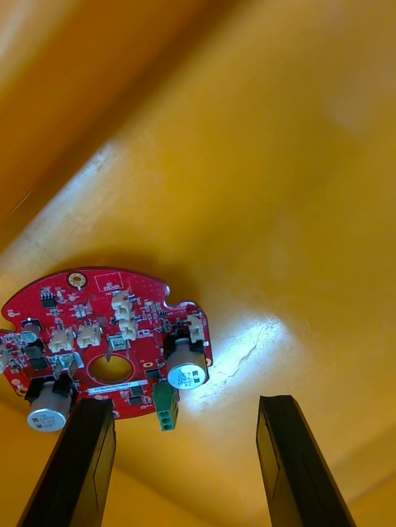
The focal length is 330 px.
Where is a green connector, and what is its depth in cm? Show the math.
Pixel: (165, 401)
Opposite edges: (163, 382), (168, 429)
Apparent size = √((168 - 163)² + (429 - 382)²) = 47 px
Real size ≈ 2.2 cm
Depth = focal length × real size / apparent size = 330 × 2.2 / 47 = 15.4 cm
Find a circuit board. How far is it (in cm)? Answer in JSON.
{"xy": [72, 321], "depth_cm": 13.0}
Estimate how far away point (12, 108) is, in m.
0.065
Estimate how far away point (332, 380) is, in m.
0.170
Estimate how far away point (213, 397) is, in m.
0.168
